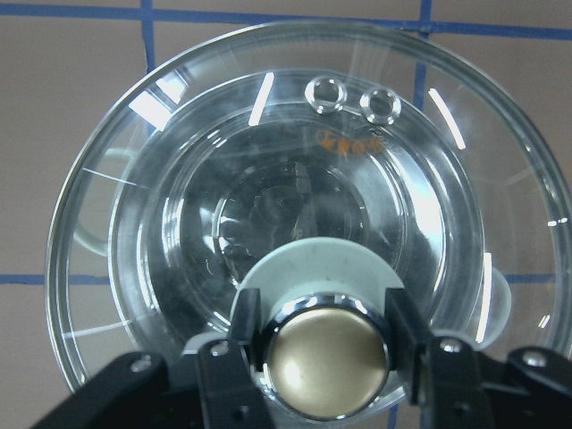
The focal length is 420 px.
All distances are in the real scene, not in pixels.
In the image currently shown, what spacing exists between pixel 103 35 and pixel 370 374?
13.92 inches

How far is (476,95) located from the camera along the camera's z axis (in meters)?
0.197

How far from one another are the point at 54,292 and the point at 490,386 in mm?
178

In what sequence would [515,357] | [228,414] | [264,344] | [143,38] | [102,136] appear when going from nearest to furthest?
[228,414]
[515,357]
[264,344]
[102,136]
[143,38]

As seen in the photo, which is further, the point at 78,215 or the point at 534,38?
the point at 534,38

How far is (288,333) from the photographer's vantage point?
0.131 meters

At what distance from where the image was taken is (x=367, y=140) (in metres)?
0.207

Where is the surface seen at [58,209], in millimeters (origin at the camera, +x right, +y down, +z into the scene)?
(-106, -2, 189)

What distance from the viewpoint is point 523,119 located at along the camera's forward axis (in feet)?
0.631

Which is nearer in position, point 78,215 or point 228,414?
point 228,414

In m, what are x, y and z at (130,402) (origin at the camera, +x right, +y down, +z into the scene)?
(-0.036, 0.042, 0.091)

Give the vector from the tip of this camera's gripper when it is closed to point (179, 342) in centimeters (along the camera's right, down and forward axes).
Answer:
(-7.1, 2.9, 5.9)

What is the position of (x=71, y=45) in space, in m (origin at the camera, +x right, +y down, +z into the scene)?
(-0.189, -0.143, 0.354)

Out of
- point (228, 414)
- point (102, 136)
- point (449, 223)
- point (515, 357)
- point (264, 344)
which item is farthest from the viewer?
point (449, 223)

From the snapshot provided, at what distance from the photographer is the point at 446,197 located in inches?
8.49

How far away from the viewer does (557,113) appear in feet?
1.296

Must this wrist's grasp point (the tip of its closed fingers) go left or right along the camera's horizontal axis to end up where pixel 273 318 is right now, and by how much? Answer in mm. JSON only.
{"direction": "left", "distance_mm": 18}

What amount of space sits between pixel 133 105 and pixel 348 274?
125 mm

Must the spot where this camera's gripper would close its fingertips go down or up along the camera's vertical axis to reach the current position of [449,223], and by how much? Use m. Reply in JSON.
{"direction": "up", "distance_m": 0.033}

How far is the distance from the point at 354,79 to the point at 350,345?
12.2 centimetres

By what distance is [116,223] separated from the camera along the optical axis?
205 mm

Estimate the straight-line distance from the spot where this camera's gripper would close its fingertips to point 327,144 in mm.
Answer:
88

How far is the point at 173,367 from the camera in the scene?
4.21 inches

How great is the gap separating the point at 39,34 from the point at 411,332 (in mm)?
386

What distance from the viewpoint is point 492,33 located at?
378 mm

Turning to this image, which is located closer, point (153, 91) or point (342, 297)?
point (342, 297)

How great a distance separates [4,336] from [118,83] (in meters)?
0.261
